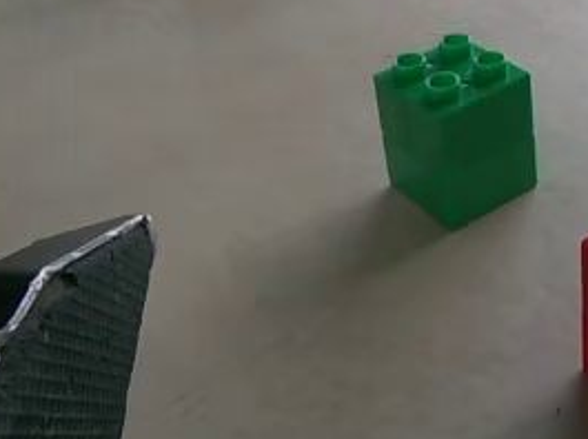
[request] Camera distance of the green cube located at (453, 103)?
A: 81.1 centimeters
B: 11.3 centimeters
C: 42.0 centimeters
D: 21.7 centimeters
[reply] D
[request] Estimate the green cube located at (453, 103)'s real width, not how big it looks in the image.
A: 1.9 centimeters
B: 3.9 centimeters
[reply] B
